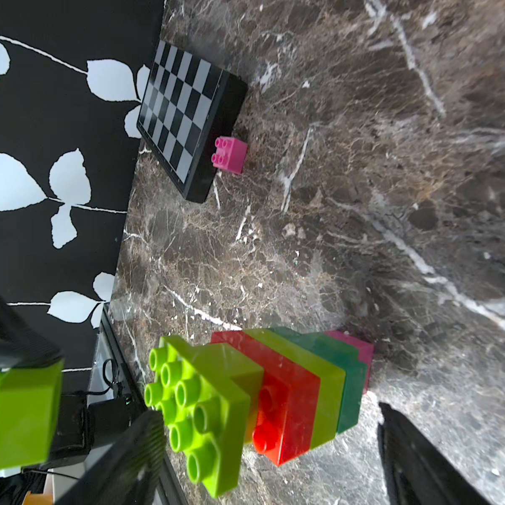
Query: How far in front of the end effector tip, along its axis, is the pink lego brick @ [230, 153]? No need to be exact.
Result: approx. 25 centimetres
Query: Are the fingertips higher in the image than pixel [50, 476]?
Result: yes
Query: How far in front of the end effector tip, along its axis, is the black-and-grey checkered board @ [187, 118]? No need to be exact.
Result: approx. 34 centimetres
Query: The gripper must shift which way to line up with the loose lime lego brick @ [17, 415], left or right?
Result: left
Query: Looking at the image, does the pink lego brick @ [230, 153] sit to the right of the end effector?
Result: no
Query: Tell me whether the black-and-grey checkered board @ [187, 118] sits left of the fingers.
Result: yes
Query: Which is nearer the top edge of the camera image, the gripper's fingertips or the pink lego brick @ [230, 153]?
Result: the pink lego brick @ [230, 153]
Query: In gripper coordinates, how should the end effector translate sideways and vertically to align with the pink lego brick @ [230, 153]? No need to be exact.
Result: left: 4 centimetres, up: 5 centimetres
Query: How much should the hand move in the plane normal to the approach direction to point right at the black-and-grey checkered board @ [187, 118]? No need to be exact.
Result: left: 11 centimetres, up: 8 centimetres
